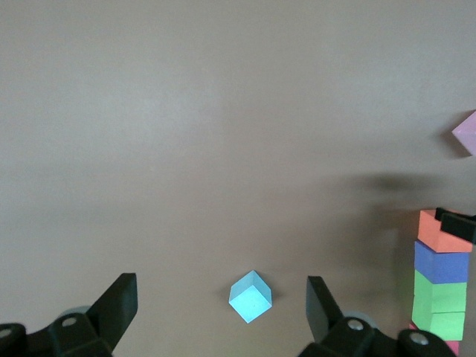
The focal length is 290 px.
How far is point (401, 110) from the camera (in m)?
0.525
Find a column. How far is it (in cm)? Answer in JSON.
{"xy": [439, 284], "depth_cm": 52.6}
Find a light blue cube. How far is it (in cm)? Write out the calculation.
Position in the image: (251, 295)
Edges: (238, 280), (263, 313)
Span in pixels = √((263 − 238)² + (313 − 280)²) = 41 px
Physical span ≈ 7.9 cm
Distance from the camera = focal length × physical span ÷ span in pixels = 290 × 7.9 ÷ 41 = 55.9 cm
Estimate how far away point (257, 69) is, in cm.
52.4
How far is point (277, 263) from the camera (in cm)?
59.6
